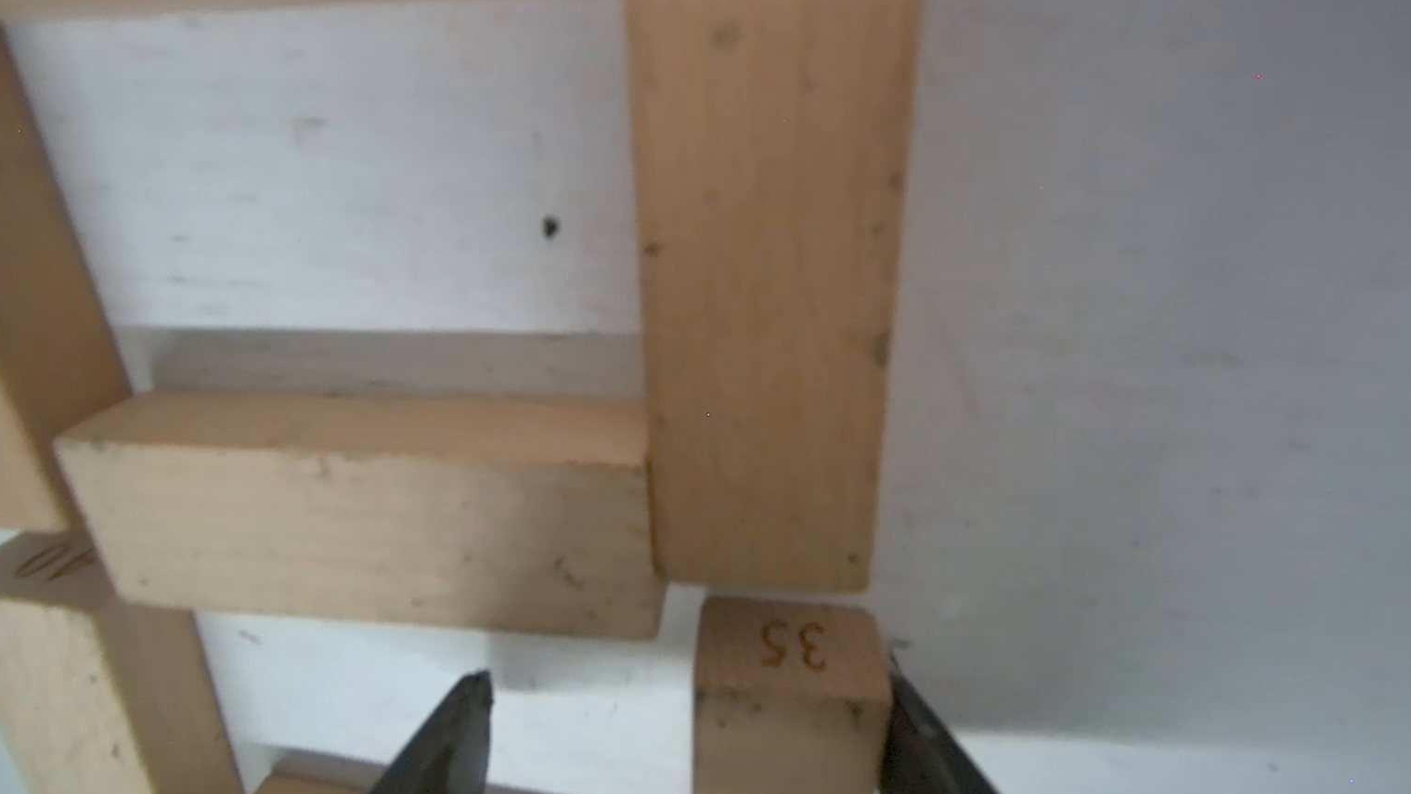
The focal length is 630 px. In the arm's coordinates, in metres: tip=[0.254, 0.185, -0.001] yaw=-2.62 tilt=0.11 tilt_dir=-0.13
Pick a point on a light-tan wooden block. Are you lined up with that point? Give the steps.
Light-tan wooden block: pixel (87, 665)
Where the gripper would land: (673, 704)
Gap right in the picture ≈ -0.084 m
Gap up in the picture ≈ 0.011 m
Picture right, in the arm's axes = (cos(yaw), sin(yaw)) = (cos(-2.62), sin(-2.62)) = (-0.867, -0.498)
Picture up, in the arm's axes = (-sin(yaw), cos(yaw)) = (0.498, -0.867)
Move = gap right * picture right + gap up * picture up = -0.084 * (-0.867, -0.498) + 0.011 * (0.498, -0.867) = (0.078, 0.032) m
Goal = tip + move = (0.254, 0.185) + (0.078, 0.032) = (0.332, 0.217) m
Length of the move = sqrt(0.078^2 + 0.032^2) = 0.084 m
Lined up (within 0.02 m)? 0.084 >= 0.02, so no
